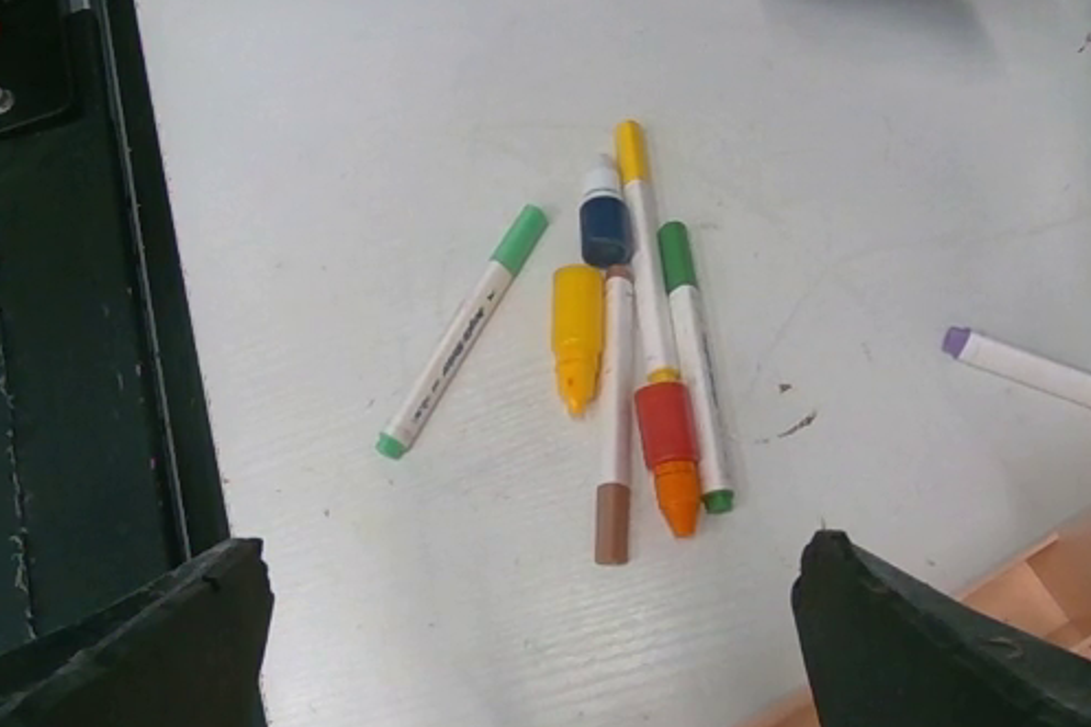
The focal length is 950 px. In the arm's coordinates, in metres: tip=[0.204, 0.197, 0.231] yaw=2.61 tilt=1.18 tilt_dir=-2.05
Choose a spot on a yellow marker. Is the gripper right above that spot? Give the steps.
Yellow marker: at (580, 280)
Going straight down, the gripper lands at: (609, 665)
Gap right in the picture ≈ -0.006 m
Gap up in the picture ≈ 0.152 m
Picture right, in the arm's axes = (cos(yaw), sin(yaw)) = (cos(2.61), sin(2.61)) = (-0.862, 0.507)
Picture up, in the arm's axes = (-sin(yaw), cos(yaw)) = (-0.507, -0.862)
Move = gap right × picture right + gap up × picture up = -0.006 × (-0.862, 0.507) + 0.152 × (-0.507, -0.862) = (-0.072, -0.134) m
Goal = tip + move = (0.204, 0.197) + (-0.072, -0.134) = (0.132, 0.063) m
Distance to move = √((-0.072)² + (-0.134)²) = 0.152 m
Lined up (within 0.02 m)? 0.152 ≥ 0.02, so no
